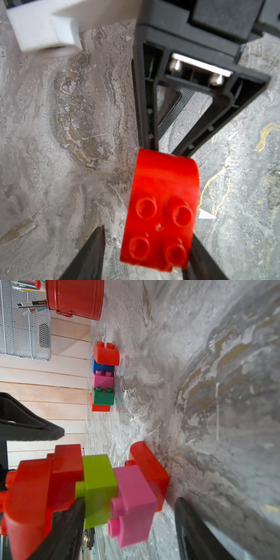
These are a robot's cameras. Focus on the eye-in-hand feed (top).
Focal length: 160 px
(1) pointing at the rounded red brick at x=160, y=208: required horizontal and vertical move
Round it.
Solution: right by 1 cm, up by 3 cm
